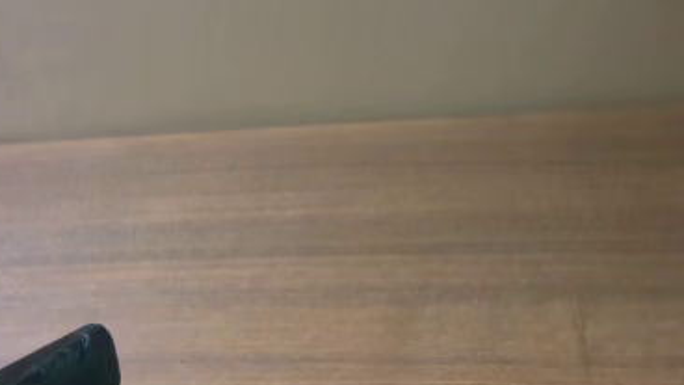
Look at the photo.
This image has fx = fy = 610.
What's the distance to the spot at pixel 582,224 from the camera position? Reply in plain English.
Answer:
The camera sees the spot at pixel 582,224 at a depth of 42.4 cm.
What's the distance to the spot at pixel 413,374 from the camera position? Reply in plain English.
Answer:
The camera sees the spot at pixel 413,374 at a depth of 33.5 cm.
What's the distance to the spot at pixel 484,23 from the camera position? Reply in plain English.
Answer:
The camera sees the spot at pixel 484,23 at a depth of 57.5 cm.
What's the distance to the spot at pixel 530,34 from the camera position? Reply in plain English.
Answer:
The camera sees the spot at pixel 530,34 at a depth of 57.3 cm.
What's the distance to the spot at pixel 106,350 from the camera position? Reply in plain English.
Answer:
The camera sees the spot at pixel 106,350 at a depth of 9.9 cm.
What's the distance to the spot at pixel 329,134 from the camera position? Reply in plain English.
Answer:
The camera sees the spot at pixel 329,134 at a depth of 62.1 cm.
